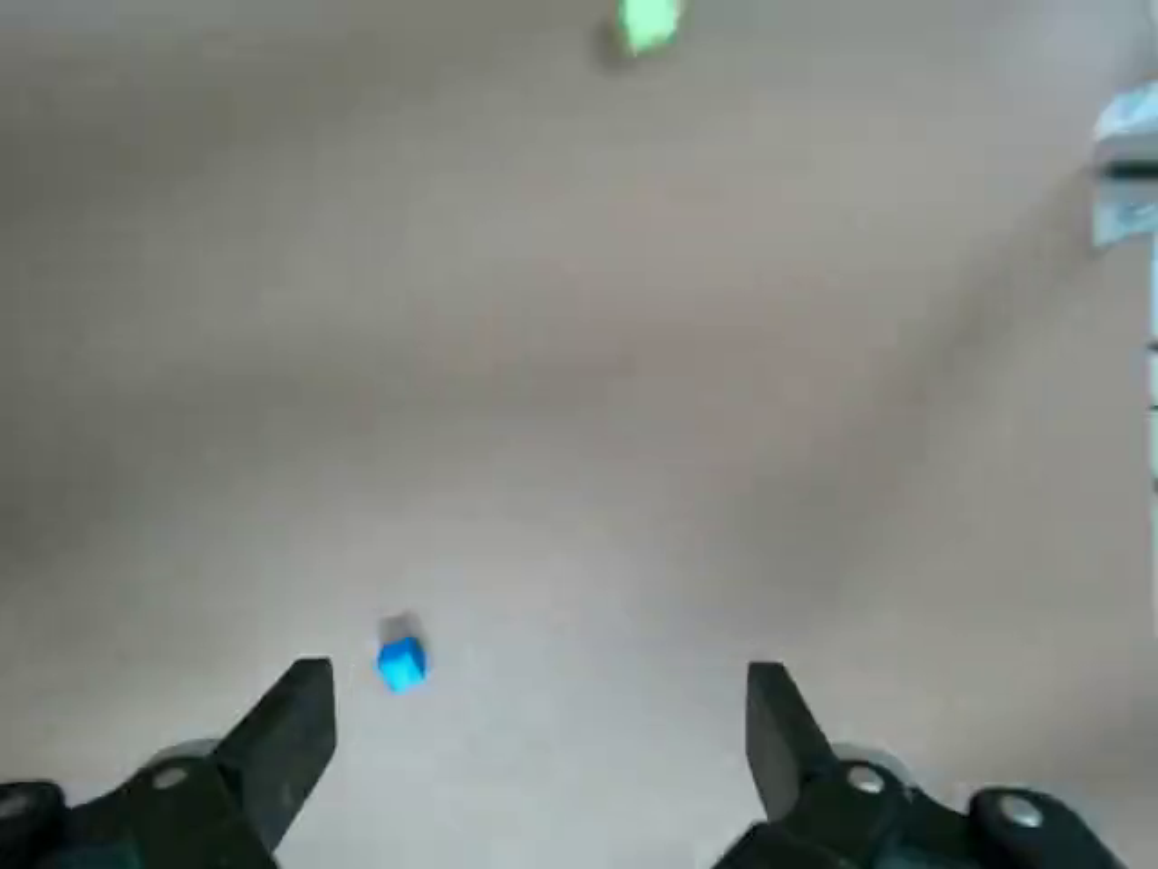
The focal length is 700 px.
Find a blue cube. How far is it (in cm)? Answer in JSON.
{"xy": [400, 663], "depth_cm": 38.7}
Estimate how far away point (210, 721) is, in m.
0.406
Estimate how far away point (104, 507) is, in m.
0.360
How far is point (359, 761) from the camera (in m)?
0.430
